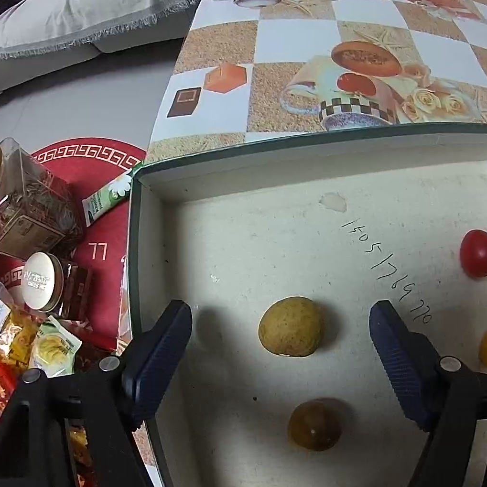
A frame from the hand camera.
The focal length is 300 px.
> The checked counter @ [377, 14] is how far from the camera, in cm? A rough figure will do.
Around 21 cm.
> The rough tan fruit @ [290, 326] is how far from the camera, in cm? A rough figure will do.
Around 10 cm.
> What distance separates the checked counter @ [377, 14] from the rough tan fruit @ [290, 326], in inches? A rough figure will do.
About 11 in.
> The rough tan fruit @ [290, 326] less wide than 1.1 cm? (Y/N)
N
